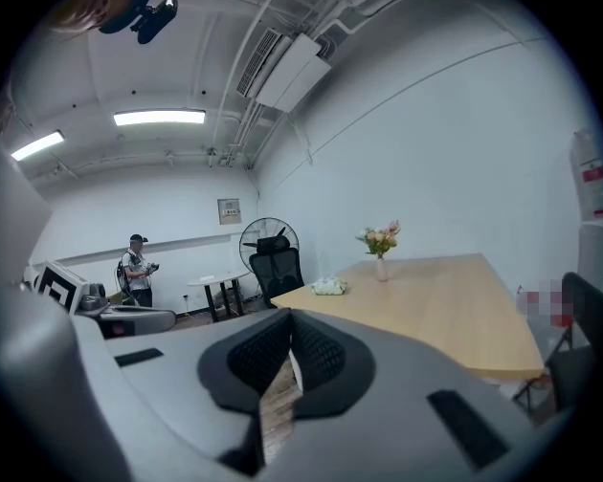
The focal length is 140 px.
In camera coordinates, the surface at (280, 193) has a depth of 242 centimeters.
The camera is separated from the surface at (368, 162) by 118 centimeters.
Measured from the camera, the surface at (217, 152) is 229 centimeters away.
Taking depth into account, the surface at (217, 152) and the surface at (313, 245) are 252 centimeters apart.
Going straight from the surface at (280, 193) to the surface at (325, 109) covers 145 centimeters.
